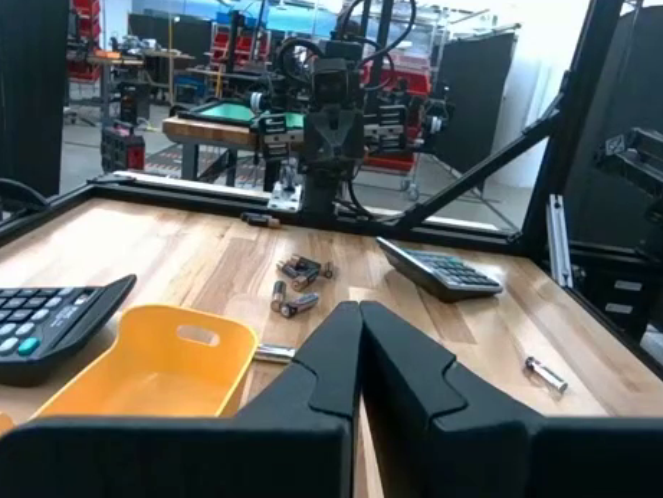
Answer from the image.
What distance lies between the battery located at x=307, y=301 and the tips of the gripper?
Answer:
roughly 41 cm
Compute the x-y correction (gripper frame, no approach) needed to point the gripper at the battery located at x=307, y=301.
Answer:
3 cm left and 18 cm down
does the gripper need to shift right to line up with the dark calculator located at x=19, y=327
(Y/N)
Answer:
N
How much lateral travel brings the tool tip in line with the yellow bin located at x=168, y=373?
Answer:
13 cm left
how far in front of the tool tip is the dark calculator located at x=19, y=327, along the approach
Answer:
roughly 22 cm
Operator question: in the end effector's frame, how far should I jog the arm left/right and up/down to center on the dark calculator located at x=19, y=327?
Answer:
24 cm left and 13 cm down
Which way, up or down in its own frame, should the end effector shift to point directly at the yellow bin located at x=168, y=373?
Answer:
down
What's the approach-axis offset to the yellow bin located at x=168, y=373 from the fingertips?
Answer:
roughly 21 cm
